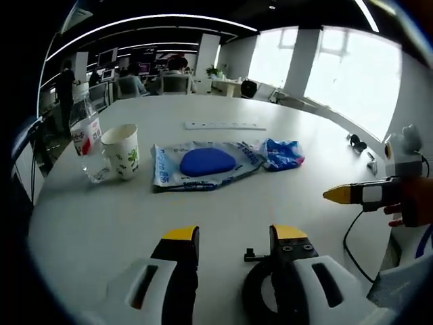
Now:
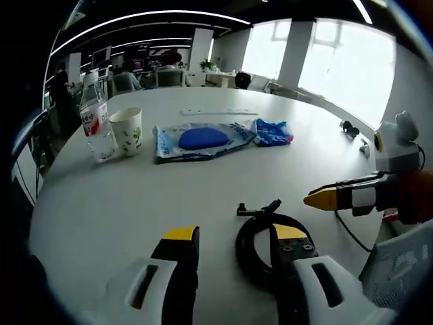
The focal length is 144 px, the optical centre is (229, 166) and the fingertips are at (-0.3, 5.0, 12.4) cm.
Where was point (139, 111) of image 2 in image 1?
[135, 129]
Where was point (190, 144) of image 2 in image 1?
[193, 169]
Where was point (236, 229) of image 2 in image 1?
[243, 274]
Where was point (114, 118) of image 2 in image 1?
[107, 138]
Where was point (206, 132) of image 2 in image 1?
[211, 154]
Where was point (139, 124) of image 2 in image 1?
[135, 145]
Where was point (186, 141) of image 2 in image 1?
[188, 165]
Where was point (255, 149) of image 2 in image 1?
[264, 174]
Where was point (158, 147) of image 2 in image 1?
[156, 173]
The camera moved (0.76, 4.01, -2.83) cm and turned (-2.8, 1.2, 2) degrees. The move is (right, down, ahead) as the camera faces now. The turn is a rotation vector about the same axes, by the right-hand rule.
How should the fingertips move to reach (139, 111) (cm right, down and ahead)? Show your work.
In image 1: (135, 129)
Lens distortion: too large to triangulate
Depth: about 22.0 cm
Right of the camera: about -17.3 cm
Down from the camera: about -10.6 cm
From the fingertips = (right, down, depth) - fingertips = (-17.3, -10.6, 22.0) - (-0.3, 5.0, 12.4) = (-17.0, -15.6, 9.6) cm
Is that point where the fingertips would close? no
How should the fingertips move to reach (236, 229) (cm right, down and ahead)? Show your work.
In image 1: (243, 274)
Lens distortion: too large to triangulate
Depth: about 16.6 cm
Right of the camera: about 0.8 cm
Down from the camera: about 7.7 cm
From the fingertips = (right, down, depth) - fingertips = (0.8, 7.7, 16.6) - (-0.3, 5.0, 12.4) = (1.1, 2.7, 4.2) cm
Is that point where the fingertips would close? no
